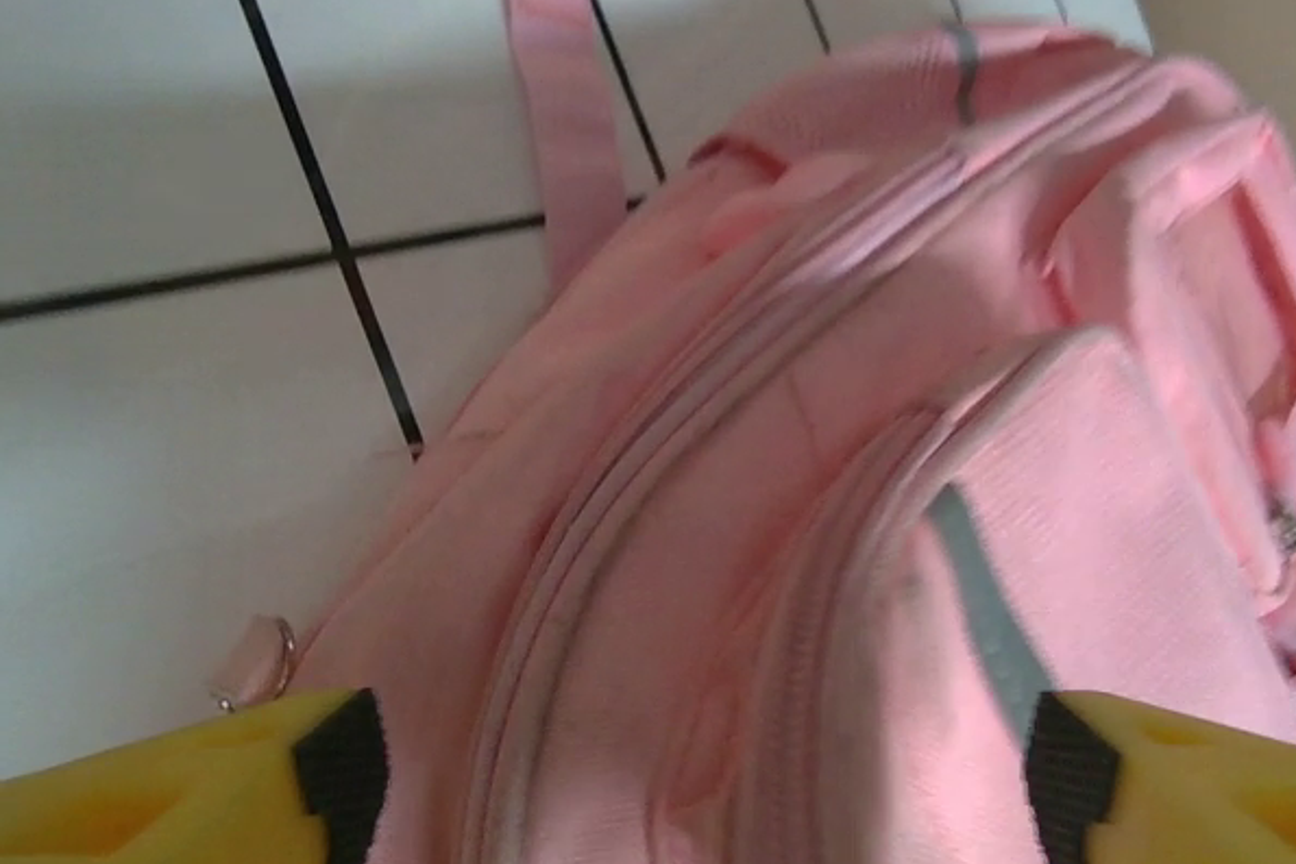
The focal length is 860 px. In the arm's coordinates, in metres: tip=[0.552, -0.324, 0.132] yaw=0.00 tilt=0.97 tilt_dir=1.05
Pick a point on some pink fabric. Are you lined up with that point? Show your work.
Pink fabric: pixel (661, 619)
Going straight down, the gripper lands at: (579, 729)
Gap right in the image ~ 0.011 m
Gap up in the image ~ 0.015 m
Image right, in the arm's axes = (cos(yaw), sin(yaw)) = (cos(0.00), sin(0.00)) = (1.000, 0.000)
Image up, in the arm's axes = (-sin(yaw), cos(yaw)) = (0.000, 1.000)
Move = gap right * image right + gap up * image up = 0.011 * (1.000, 0.000) + 0.015 * (0.000, 1.000) = (0.011, 0.015) m
New position = tip + move = (0.552, -0.324) + (0.011, 0.015) = (0.563, -0.309) m
Distance to move = sqrt(0.011**2 + 0.015**2) = 0.019 m
Lined up (within 0.02 m)? 0.019 < 0.02, so yes
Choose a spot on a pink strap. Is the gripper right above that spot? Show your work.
Pink strap: pixel (549, 11)
Going straight down, the gripper lands at: (579, 729)
Gap right in the image ~ 0.021 m, after correcting for the viewing angle (in raw pixels, the point is left of the landing spot)
Gap up in the image ~ 0.194 m
Image right, in the arm's axes = (cos(yaw), sin(yaw)) = (cos(0.00), sin(0.00)) = (1.000, 0.000)
Image up, in the arm's axes = (-sin(yaw), cos(yaw)) = (0.000, 1.000)
Move = gap right * image right + gap up * image up = 0.021 * (1.000, 0.000) + 0.194 * (0.000, 1.000) = (0.021, 0.194) m
New position = tip + move = (0.552, -0.324) + (0.021, 0.194) = (0.573, -0.130) m
Distance to move = sqrt(0.021**2 + 0.194**2) = 0.195 m
Lined up (within 0.02 m)? 0.195 >= 0.02, so no
